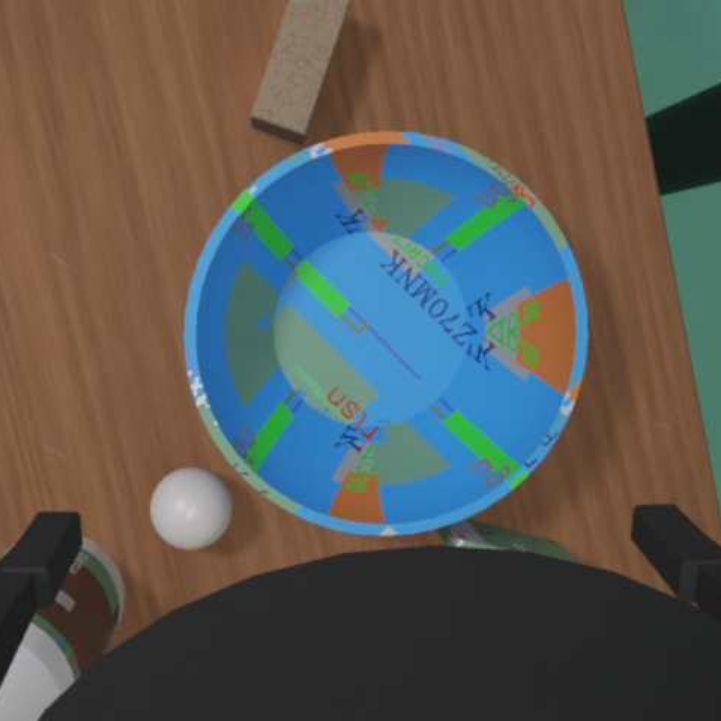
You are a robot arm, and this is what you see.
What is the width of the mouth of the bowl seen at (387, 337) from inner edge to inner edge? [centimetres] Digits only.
16.4
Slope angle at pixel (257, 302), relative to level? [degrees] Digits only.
54
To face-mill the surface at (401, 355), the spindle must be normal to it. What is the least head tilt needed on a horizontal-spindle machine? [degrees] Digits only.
90
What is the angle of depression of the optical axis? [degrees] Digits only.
82
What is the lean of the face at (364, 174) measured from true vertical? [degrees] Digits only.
28
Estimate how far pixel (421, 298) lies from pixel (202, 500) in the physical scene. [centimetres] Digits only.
14.6
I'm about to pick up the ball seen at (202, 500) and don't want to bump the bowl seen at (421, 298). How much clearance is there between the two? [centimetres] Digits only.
3.1
